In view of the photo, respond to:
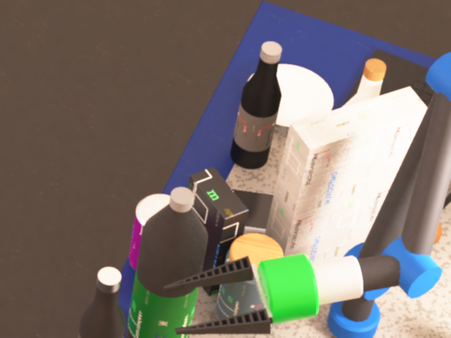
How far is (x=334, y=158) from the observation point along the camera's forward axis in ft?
8.323

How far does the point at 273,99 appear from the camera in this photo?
275.5 cm

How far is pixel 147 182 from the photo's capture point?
3.747 metres

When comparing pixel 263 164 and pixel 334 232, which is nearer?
pixel 334 232

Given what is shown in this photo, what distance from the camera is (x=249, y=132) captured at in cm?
279.7

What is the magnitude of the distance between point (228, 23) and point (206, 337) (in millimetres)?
1600

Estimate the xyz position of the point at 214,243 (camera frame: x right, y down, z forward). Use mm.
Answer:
(-15, 106, 2597)

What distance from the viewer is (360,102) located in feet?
8.425

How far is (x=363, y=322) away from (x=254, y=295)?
17.6 centimetres

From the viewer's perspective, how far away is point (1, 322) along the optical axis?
135.87 inches

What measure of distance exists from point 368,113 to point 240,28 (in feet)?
5.174

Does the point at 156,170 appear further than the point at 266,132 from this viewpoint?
Yes

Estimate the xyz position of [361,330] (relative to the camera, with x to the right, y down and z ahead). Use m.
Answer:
(0.195, 0.231, 2.621)

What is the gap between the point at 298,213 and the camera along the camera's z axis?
102.04 inches

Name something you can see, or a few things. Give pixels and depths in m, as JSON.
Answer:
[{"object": "bottle", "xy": [258, 111], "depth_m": 2.762}]

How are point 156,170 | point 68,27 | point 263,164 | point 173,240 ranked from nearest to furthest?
point 173,240, point 263,164, point 156,170, point 68,27

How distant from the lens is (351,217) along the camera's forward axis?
267.2 centimetres

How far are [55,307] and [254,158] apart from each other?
0.803 metres
